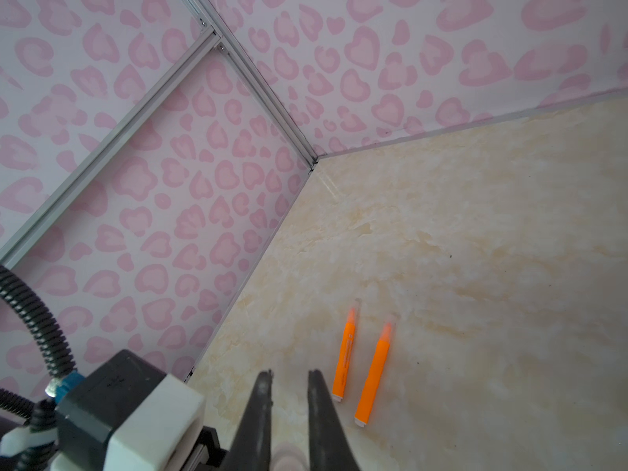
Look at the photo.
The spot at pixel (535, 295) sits 0.310 m from the camera.
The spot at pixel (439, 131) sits 0.561 m from the camera.
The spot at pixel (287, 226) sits 0.680 m from the camera.
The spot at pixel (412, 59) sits 0.499 m from the camera.
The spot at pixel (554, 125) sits 0.417 m from the camera.
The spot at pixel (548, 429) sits 0.249 m from the camera.
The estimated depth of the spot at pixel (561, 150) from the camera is 0.389 m.
